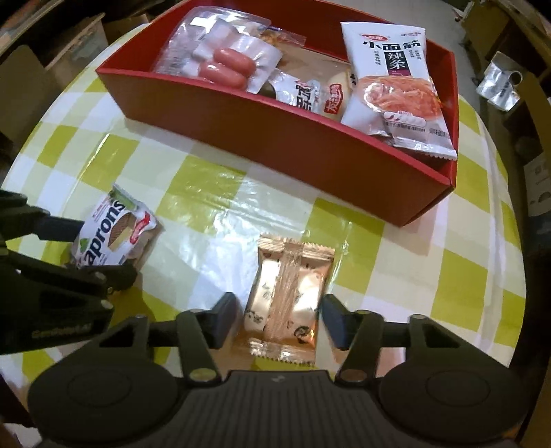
> How far away from the viewer does the spot at pixel column 358, row 77 sit? Answer in a sentence.
The spot at pixel column 358, row 77 lies at roughly 0.122 m from the camera.
> Tell me the distance from the camera to the spot at pixel column 94, row 81. Answer in a sentence.
The z-distance from the camera to the spot at pixel column 94, row 81 is 0.231 m.
> Distance of the spot at pixel column 396, row 313 from the lens? Answer in a sentence.
The spot at pixel column 396, row 313 is at a depth of 0.159 m.
> How far are the spot at pixel column 94, row 81 and the spot at pixel column 475, row 219 from each other? Answer in a sentence.
The direct distance between the spot at pixel column 94, row 81 and the spot at pixel column 475, row 219 works out to 0.471 m.
> What's the camera depth reading for the spot at pixel column 475, row 219? Answer in a sentence.
In this image, the depth of the spot at pixel column 475, row 219 is roughly 0.178 m.
> whether the spot at pixel column 172, row 180 is farther from the viewer than the spot at pixel column 287, row 253
Yes.
